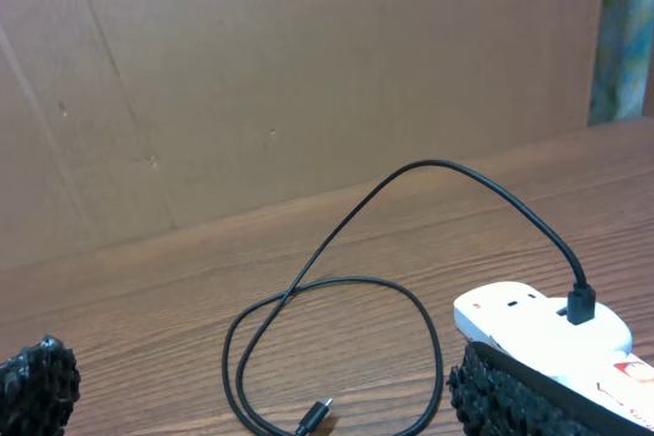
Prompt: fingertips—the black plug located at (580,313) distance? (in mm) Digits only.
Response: 229

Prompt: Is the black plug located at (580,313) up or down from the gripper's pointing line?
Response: down

